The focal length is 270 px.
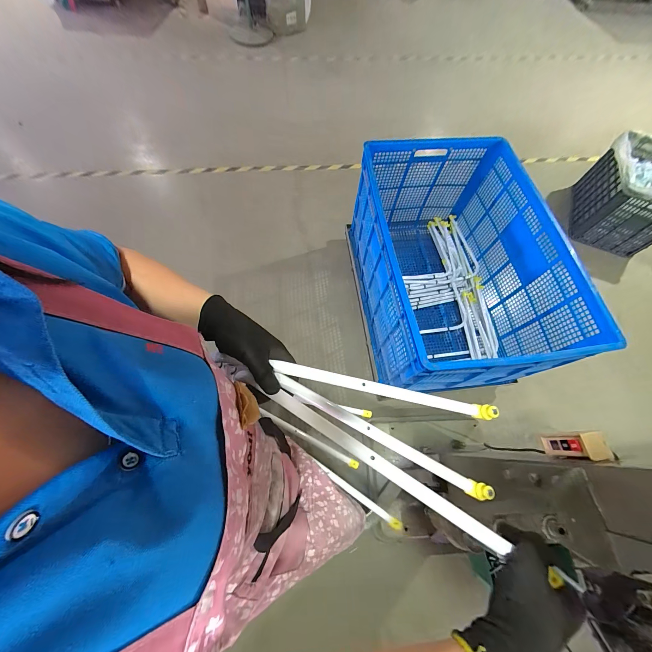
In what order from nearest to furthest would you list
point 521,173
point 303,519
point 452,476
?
point 452,476, point 303,519, point 521,173

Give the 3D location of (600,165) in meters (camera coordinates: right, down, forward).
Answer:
(1.765, -1.031, 1.759)

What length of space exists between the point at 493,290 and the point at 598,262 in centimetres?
97.1

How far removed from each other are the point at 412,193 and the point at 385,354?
0.893 meters

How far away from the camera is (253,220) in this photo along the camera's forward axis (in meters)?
2.009

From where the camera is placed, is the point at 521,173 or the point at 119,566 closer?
the point at 119,566

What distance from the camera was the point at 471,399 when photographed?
4.682ft

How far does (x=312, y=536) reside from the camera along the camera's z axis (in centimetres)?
53.1

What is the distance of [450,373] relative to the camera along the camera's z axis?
3.017 ft

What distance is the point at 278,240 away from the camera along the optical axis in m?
2.044

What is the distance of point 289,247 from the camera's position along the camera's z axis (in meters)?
2.081

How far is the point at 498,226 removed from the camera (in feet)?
4.416

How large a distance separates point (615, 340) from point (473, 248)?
81.3 cm

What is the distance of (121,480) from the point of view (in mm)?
164

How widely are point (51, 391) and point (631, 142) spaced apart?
2.675 meters

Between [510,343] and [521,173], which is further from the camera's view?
[510,343]

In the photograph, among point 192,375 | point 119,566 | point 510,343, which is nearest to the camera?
point 119,566

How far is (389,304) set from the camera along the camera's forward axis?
1.080m

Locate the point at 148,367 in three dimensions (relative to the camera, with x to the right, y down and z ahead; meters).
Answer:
(-0.129, 0.030, 0.200)

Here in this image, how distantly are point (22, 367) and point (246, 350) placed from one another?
0.200 meters

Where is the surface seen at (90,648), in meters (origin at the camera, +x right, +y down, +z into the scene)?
(-0.105, 0.144, 0.122)
